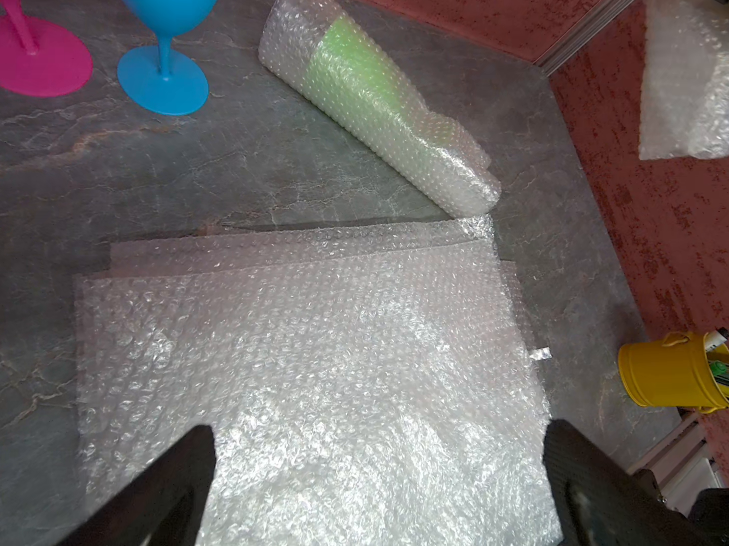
Question: What's the depth to the bubble wrap sleeve located at (x=319, y=50)? I need it in centimetres.
Answer: 34.0 cm.

Question: Can I get the width of the bubble wrap sleeve located at (x=319, y=50)? I need it in centimetres.
Answer: 8.5 cm.

Question: Can you estimate how long the bubble wrap sleeve located at (x=319, y=50) is? I need it in centimetres.
Answer: 30.7 cm.

